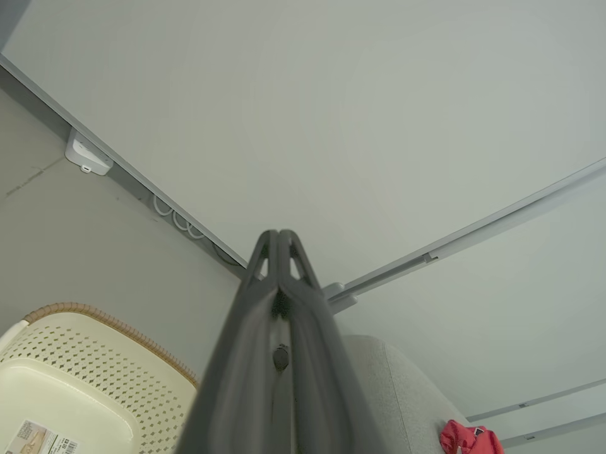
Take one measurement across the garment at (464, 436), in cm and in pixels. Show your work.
Physical size ≈ 10.2 cm
Edge pixels: (440, 436), (496, 436)
Size in the image = 496 − 440 = 56 px
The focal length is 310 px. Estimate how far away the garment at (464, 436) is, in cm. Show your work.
Depth = focal length × physical size ÷ size in the image = 310 × 10.2 ÷ 56 = 56.5 cm
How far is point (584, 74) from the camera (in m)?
0.560
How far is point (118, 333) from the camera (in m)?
0.409
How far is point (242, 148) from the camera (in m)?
0.661
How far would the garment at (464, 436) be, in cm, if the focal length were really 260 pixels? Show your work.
Depth = focal length × physical size ÷ size in the image = 260 × 10.2 ÷ 56 = 47.4 cm
